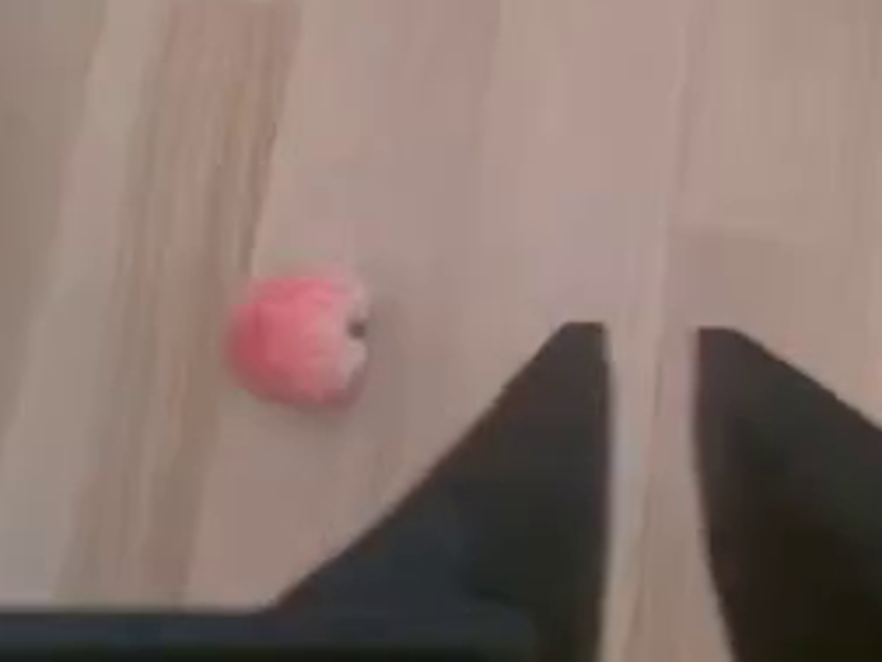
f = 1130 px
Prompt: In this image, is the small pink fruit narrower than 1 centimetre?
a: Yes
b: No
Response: b

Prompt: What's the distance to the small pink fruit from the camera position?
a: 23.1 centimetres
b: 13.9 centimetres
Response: a

